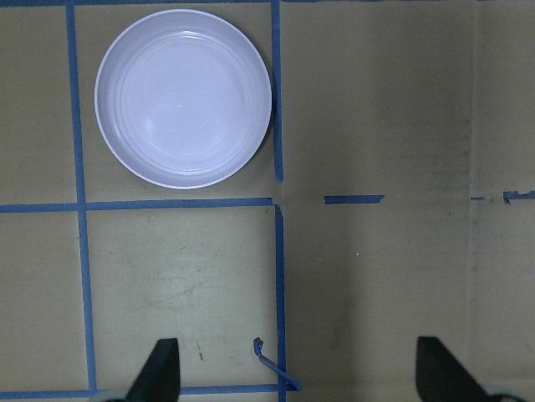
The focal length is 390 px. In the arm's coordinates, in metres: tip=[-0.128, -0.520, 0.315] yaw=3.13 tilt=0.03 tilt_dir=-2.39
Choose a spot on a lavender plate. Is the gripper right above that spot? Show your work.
Lavender plate: at (184, 99)
Spot straight below the gripper: (273, 227)
Offset right in the picture ≈ -0.106 m
Offset up in the picture ≈ 0.157 m
Picture right, in the arm's axes = (cos(yaw), sin(yaw)) = (cos(3.13), sin(3.13)) = (-1.000, 0.012)
Picture up, in the arm's axes = (-sin(yaw), cos(yaw)) = (-0.012, -1.000)
Move = offset right · picture right + offset up · picture up = -0.106 · (-1.000, 0.012) + 0.157 · (-0.012, -1.000) = (0.104, -0.158) m
Target = tip + move = (-0.128, -0.520) + (0.104, -0.158) = (-0.024, -0.678) m
Length of the move = √(0.104² + (-0.158)²) = 0.189 m
Lined up (within 0.02 m)? 0.189 ≥ 0.02, so no
